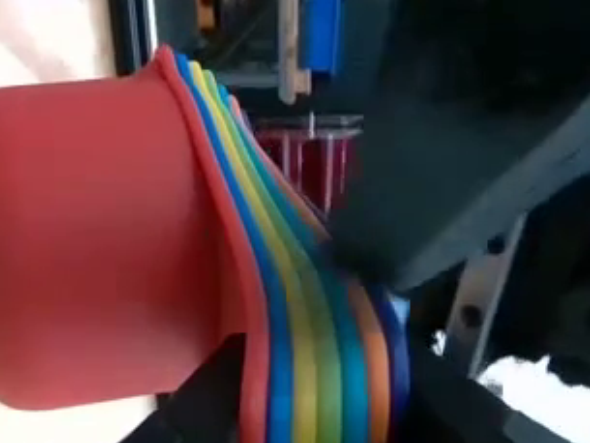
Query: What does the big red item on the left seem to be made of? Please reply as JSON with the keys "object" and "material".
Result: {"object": "big red item on the left", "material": "plastic"}
Query: From this vantage point, how far off is the measuring cups at (107, 248) in inches? Format: JSON
Result: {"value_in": 4.0}
Query: Depth-wise, which is further back, the point at (217, 118) or the point at (370, 238)? Format: JSON
Result: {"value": "point at (217, 118)"}
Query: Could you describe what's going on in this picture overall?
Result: A nested stack of brightly coloured, smooth cup-like items, with a red one outermost, fills the left and middle of the view, and dark gripper parts press in close around it. Behind it is a dark, cluttered background with a blue object, a light brown strip and something clear holding a deep red colour. A pale surface shows along the left edge, and a metal strip with holes is on the right.
Query: What's the length of the vector from the measuring cups at (107, 248) to the point at (254, 430) in inches? Format: JSON
Result: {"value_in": 1.7}
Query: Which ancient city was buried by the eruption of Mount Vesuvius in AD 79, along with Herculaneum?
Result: It was Pompeii.
Query: Which is the far one, the point at (254, 430) or the point at (175, 314)? Format: JSON
Result: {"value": "point at (175, 314)"}
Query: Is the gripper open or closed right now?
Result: It looks closed around the stack of colourful items.
